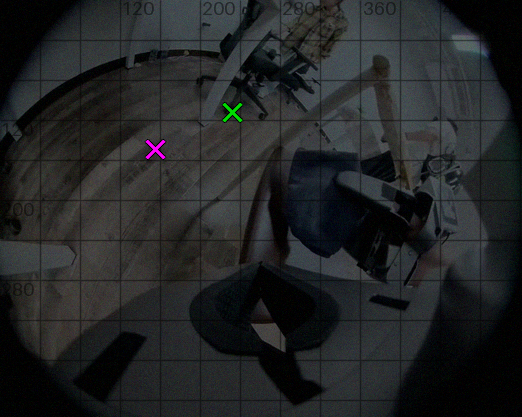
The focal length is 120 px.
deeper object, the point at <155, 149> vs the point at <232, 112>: point at <232, 112>
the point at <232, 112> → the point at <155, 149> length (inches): 25.3
